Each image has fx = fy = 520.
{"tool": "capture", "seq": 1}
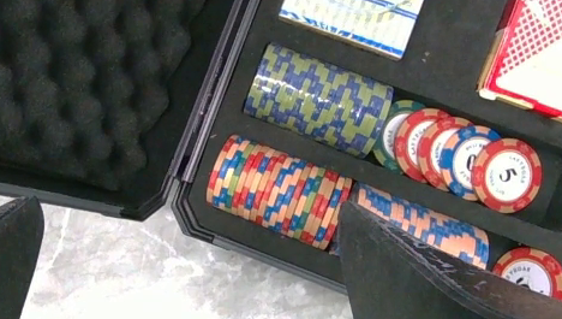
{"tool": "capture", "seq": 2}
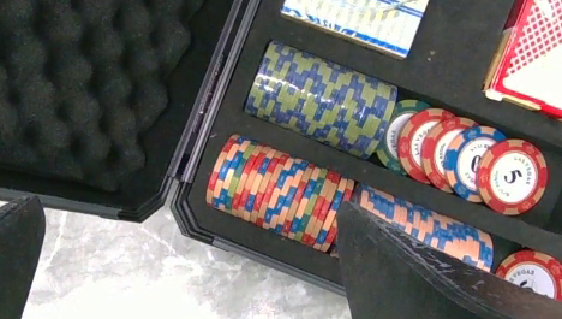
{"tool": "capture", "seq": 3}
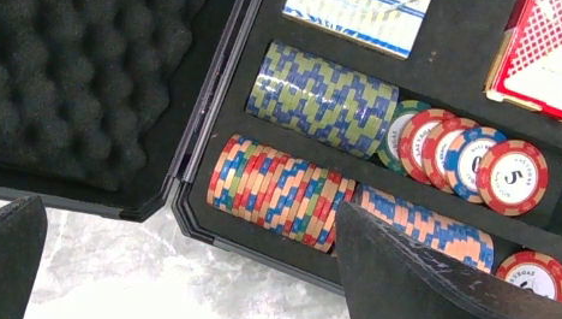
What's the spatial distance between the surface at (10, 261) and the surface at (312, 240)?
16.4 cm
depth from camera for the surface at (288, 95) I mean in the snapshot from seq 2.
25.0 cm
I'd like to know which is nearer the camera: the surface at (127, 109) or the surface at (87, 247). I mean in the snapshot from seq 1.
the surface at (127, 109)
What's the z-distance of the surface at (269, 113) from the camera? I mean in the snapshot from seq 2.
25.8 cm
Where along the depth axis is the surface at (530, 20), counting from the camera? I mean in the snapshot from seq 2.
26.2 cm
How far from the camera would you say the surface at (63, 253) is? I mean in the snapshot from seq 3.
31.3 cm
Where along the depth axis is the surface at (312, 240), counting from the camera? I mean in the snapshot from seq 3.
26.0 cm
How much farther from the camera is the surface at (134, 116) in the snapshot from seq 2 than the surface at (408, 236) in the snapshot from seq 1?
13.6 cm
